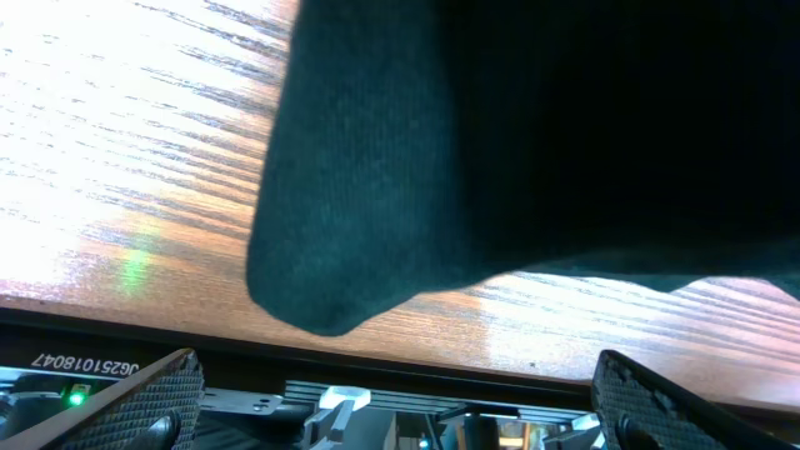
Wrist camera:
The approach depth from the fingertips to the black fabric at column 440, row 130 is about 1.9 cm.
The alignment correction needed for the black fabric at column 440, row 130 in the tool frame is 1.0 cm right and 5.2 cm up.
